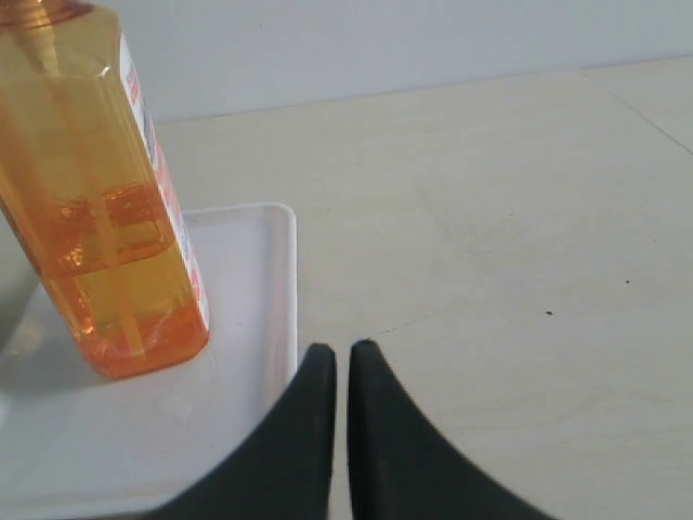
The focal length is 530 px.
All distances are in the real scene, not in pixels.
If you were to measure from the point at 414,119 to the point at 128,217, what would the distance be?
1.317 feet

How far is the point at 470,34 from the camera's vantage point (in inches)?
24.89

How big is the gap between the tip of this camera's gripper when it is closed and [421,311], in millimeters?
248

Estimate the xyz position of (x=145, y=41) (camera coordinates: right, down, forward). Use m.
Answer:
(-0.221, -0.218, 0.598)

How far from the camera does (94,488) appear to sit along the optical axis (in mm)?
282

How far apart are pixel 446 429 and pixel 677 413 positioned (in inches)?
4.77

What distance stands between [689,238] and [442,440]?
1.308 feet

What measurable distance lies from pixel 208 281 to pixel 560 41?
1.687 ft

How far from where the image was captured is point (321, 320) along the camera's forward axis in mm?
364

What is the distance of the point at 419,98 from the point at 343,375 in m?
0.592

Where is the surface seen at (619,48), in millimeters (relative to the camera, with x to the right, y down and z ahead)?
(340, -234, 665)

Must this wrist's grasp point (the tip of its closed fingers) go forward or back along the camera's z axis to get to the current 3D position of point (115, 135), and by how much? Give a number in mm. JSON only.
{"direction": "forward", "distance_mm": 130}

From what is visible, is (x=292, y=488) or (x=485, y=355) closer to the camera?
(x=292, y=488)

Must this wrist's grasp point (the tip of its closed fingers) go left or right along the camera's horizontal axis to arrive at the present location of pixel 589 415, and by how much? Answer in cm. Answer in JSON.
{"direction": "right", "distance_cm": 13.2}

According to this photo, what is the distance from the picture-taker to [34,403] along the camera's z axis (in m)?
0.331

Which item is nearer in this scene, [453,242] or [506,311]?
[506,311]

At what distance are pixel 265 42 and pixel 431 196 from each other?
11.23 inches

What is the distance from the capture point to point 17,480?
11.40 inches

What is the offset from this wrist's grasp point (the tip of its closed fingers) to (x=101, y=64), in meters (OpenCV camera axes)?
(-0.104, -0.107, 0.113)

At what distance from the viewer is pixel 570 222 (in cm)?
42.6

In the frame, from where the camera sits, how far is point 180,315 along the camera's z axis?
0.325 metres

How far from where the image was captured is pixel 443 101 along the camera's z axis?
0.638 meters

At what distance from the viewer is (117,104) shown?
0.798 feet

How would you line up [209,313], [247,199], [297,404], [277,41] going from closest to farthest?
1. [297,404]
2. [209,313]
3. [247,199]
4. [277,41]

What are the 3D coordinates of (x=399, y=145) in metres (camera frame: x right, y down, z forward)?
(0.057, -0.096, 0.557)

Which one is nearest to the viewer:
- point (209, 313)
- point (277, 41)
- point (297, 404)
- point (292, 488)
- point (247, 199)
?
point (292, 488)

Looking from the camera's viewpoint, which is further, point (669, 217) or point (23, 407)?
point (669, 217)
